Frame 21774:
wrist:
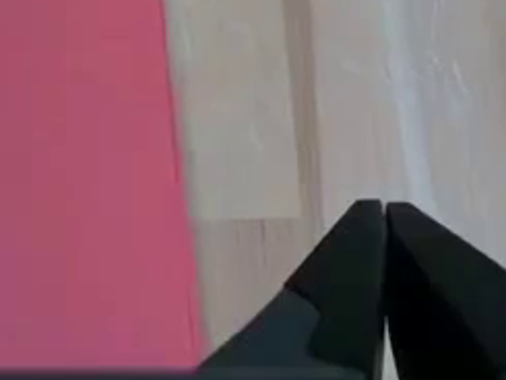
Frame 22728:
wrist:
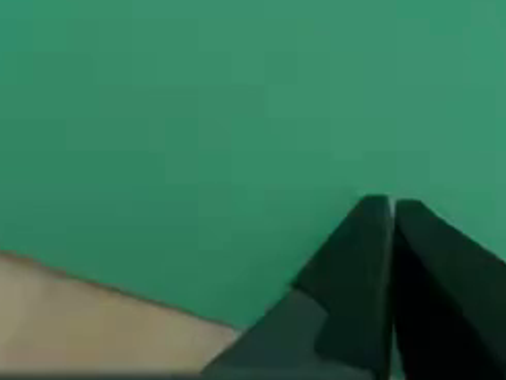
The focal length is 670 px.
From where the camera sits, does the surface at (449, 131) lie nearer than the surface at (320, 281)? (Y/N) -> N
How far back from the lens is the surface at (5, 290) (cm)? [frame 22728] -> roughly 10.8 centimetres
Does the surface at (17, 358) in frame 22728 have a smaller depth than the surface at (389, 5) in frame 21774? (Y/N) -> Y
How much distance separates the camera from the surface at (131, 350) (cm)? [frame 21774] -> roughly 23.2 centimetres
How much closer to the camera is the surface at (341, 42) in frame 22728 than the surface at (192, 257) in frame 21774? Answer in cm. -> 11.5 centimetres
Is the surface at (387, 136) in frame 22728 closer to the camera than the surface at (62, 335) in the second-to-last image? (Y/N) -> Y
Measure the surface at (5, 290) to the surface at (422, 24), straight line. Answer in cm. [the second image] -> roughly 9.0 centimetres
